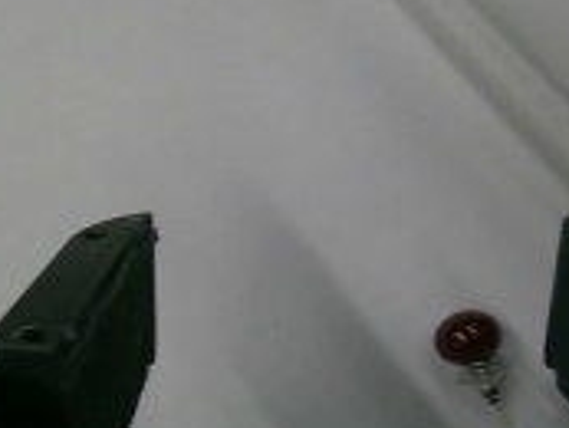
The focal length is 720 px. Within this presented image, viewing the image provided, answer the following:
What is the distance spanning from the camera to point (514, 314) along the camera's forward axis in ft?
0.412

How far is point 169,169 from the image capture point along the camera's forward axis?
14.7 centimetres

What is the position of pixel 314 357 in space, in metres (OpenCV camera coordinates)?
(0.005, 0.026, 0.129)

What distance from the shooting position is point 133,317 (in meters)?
0.086

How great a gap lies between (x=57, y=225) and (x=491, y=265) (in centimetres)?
8.6

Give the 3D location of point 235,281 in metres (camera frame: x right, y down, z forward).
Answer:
(-0.009, 0.013, 0.137)

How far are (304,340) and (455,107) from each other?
0.178 feet

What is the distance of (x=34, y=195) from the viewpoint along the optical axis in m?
0.151

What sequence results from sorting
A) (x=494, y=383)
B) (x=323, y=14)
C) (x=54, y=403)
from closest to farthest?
(x=54, y=403), (x=494, y=383), (x=323, y=14)

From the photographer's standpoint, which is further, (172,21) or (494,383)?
(172,21)

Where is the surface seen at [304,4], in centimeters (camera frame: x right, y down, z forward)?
(0.4, -4.5, 15.5)

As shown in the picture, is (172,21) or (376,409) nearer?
(376,409)

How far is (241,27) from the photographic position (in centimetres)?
15.6

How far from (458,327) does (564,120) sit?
4.6cm

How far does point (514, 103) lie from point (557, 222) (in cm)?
2.5

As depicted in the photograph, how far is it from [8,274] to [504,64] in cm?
10.9

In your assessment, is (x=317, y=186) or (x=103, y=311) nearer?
(x=103, y=311)

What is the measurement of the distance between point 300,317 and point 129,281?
5.3 centimetres

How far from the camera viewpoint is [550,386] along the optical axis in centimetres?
12.1

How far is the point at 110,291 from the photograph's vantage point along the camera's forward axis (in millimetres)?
79

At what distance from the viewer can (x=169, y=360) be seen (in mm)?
134

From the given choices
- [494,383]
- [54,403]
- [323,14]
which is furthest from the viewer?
[323,14]

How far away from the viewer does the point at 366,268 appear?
5.24 inches
